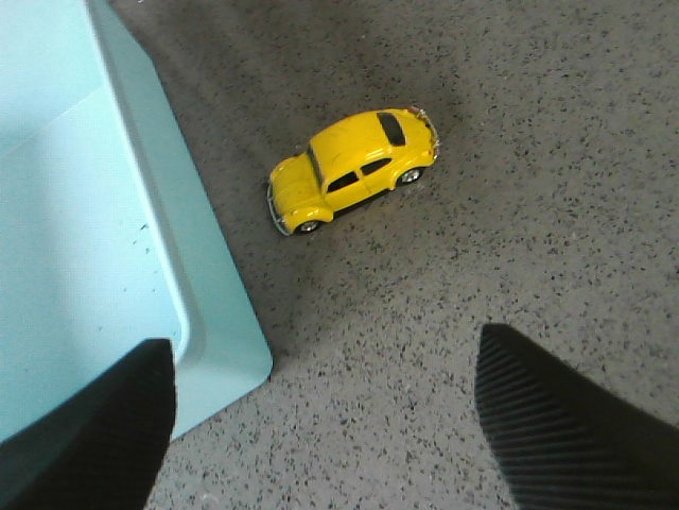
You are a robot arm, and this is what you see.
Identify the one closer to the camera: the spot at pixel [185, 363] or the spot at pixel [116, 366].
Answer: the spot at pixel [116, 366]
Out of the spot at pixel [168, 386] and the spot at pixel [338, 174], which one is the farther away?
Answer: the spot at pixel [338, 174]
Please estimate how far the spot at pixel [168, 386] lies from the spot at pixel [33, 393]. Round it.
Answer: 31 centimeters
Please report the distance between the lens and the spot at pixel [33, 393]. Round it.
Answer: 35 centimeters
What is the depth value of the spot at pixel [626, 269]? Round it.
Answer: 26 centimeters
Tell me the distance from the viewpoint to the spot at pixel [395, 355]. Round it.
Answer: 28 centimeters
